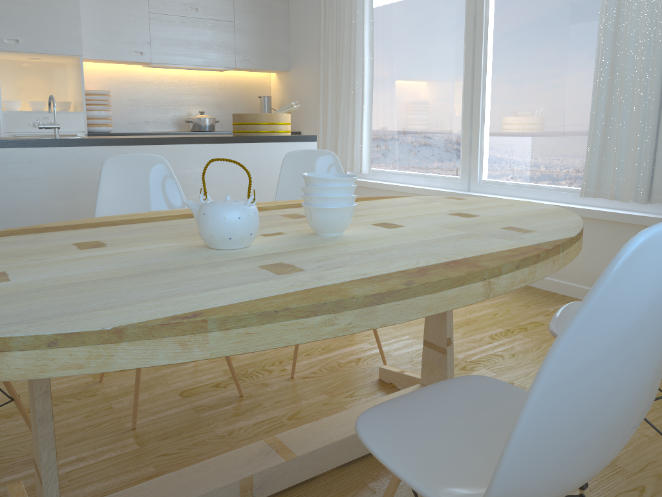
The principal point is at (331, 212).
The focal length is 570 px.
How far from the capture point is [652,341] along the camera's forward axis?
77cm

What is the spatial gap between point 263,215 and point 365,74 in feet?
10.2

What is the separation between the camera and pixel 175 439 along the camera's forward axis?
1873mm

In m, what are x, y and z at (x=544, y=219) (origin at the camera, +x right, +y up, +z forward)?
(0.66, -0.02, 1.76)

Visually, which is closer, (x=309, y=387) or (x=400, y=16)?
(x=309, y=387)

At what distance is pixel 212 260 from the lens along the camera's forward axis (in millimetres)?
1236

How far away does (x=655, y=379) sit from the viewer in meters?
0.86

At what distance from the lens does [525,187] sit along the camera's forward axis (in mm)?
3708

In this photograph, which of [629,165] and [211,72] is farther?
[211,72]

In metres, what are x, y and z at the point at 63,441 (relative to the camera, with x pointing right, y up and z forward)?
(-0.87, -0.74, 1.86)

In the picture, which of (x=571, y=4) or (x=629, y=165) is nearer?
(x=629, y=165)

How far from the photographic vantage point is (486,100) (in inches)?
154

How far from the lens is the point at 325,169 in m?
2.74

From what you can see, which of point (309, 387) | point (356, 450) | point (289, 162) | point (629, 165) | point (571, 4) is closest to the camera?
point (356, 450)

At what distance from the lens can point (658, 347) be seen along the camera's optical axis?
2.60 ft

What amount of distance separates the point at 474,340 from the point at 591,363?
2.09 metres

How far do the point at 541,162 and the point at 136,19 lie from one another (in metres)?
3.48

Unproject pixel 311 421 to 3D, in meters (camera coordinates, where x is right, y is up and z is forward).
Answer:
(-0.07, -0.72, 1.98)

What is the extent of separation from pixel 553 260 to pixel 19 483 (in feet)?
5.01

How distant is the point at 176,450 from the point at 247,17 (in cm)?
447

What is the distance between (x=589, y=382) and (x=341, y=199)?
0.84 metres

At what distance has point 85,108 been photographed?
4.53 meters

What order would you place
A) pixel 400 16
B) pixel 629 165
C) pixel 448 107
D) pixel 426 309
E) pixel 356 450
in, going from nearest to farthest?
1. pixel 426 309
2. pixel 356 450
3. pixel 629 165
4. pixel 448 107
5. pixel 400 16
